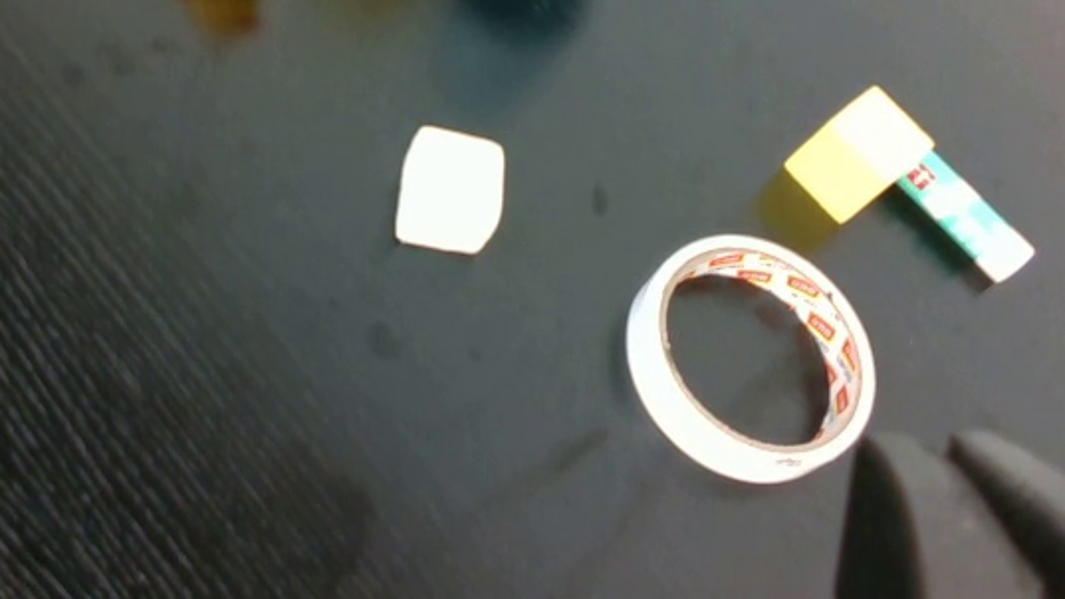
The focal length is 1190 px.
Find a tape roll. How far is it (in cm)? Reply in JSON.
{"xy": [754, 262], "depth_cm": 47.9}
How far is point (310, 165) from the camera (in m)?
0.47
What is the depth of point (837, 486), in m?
0.46
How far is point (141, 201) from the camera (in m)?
0.44
